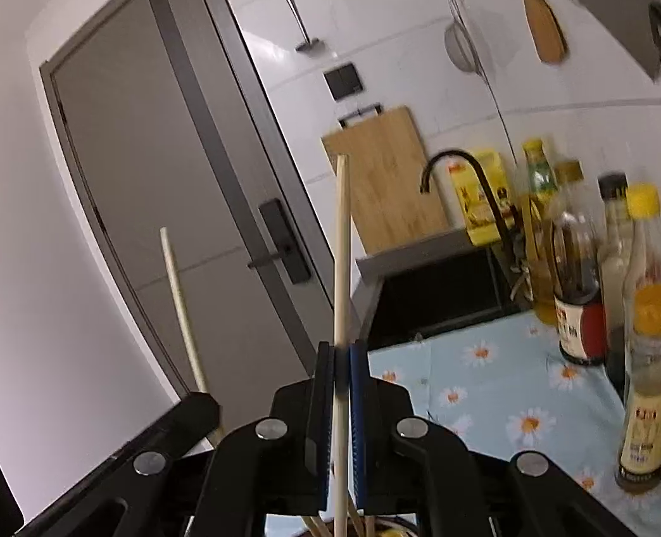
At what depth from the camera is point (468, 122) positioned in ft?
3.115

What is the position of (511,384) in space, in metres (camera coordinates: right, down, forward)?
(0.240, 0.156, 0.464)

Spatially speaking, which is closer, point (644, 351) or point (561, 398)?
point (644, 351)

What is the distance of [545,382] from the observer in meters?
0.431

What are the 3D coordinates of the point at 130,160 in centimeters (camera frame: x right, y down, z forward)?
(-73.6, -39.0, 125.2)

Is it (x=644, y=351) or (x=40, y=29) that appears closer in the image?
(x=644, y=351)

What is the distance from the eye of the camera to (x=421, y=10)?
860 mm

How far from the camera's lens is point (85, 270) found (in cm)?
136.7

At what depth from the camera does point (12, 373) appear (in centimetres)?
95.4

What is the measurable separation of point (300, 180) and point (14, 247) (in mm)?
1085

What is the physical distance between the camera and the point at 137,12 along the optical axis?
3.404 feet

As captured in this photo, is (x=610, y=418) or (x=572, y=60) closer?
(x=610, y=418)

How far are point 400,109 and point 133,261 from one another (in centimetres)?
113.5

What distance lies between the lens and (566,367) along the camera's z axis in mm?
434

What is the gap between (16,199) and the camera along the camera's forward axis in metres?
1.101

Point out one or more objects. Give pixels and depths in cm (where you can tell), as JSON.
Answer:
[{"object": "black tap", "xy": [485, 184], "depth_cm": 85.2}, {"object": "pale wooden chopstick", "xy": [340, 256]}]

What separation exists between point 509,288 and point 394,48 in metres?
0.690

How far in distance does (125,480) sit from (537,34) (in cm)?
58.2
